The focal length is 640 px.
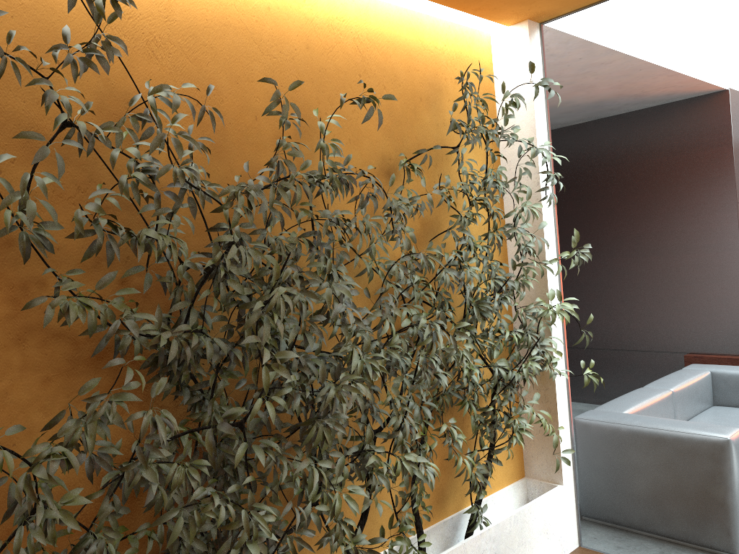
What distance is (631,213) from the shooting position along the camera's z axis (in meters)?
6.42

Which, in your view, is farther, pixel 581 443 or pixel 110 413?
pixel 581 443

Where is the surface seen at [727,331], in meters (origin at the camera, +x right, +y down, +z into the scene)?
(3.27, 0.50, 5.86)

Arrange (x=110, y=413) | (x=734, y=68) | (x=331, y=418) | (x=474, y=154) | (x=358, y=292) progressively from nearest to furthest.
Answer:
(x=110, y=413) < (x=331, y=418) < (x=358, y=292) < (x=474, y=154) < (x=734, y=68)

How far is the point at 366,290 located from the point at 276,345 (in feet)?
2.22

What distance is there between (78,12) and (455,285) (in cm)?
213

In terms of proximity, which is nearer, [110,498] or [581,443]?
[110,498]

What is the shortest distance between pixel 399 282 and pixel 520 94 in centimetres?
147

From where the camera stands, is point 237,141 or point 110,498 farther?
point 237,141

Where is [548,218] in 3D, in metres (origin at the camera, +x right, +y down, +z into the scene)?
(1.00, -0.33, 3.59)

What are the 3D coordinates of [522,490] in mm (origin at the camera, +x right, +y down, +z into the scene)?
(892, 1240, 3722)

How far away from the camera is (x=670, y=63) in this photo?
4.84 meters

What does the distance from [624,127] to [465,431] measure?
429cm

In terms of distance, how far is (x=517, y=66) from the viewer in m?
3.59

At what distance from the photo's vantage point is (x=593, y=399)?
22.6ft

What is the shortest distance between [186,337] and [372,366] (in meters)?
0.66

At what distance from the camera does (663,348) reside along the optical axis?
629cm

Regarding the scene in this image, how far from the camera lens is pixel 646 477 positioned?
3.70 meters

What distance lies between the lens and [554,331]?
3.59 metres

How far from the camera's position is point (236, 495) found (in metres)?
2.25

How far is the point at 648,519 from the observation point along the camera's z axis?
3715mm

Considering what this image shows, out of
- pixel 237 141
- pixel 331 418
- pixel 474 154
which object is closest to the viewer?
pixel 331 418

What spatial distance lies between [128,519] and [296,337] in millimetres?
832
